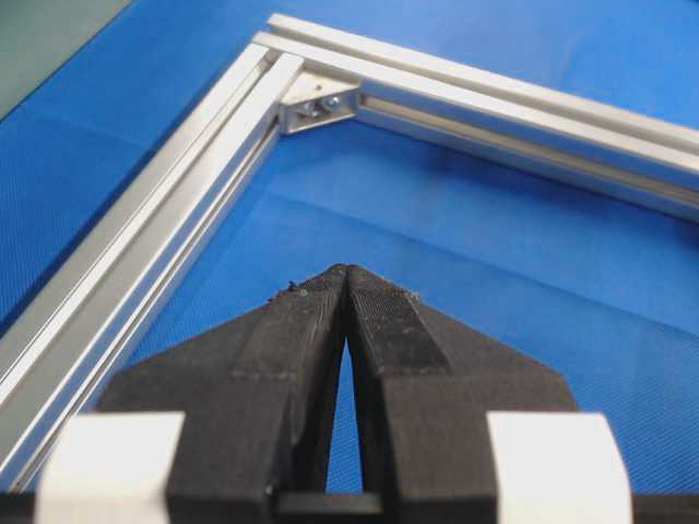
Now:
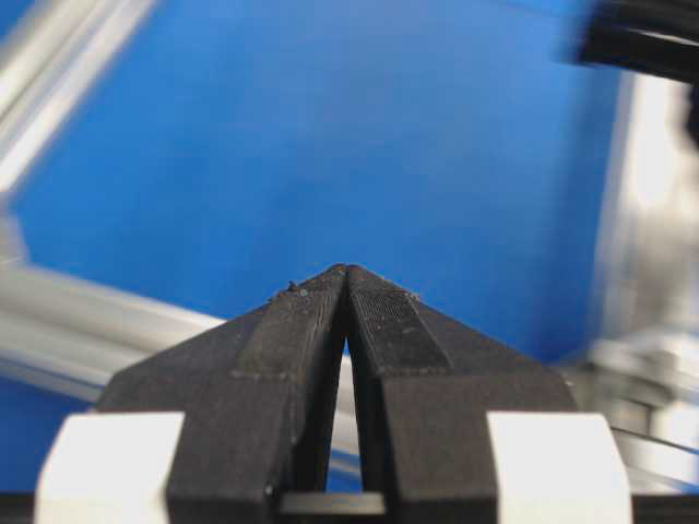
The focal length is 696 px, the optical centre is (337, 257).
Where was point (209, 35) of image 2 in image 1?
hidden
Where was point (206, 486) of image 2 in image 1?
on the gripper
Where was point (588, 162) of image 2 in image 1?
out of view
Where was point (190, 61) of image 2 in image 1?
hidden
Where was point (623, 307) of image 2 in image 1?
out of view
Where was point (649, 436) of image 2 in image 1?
out of view
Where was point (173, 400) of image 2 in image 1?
on the gripper
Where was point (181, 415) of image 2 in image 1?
on the gripper
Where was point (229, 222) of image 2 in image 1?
out of view
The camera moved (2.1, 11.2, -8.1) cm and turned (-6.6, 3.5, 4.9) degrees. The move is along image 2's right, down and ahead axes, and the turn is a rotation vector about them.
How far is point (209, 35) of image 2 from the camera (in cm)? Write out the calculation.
In image 1: hidden, so can't triangulate
Depth by eye: about 34.2 cm
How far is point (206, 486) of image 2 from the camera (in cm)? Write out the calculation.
In image 1: it moves with the camera, so can't triangulate
Depth by eye: about 6.1 cm
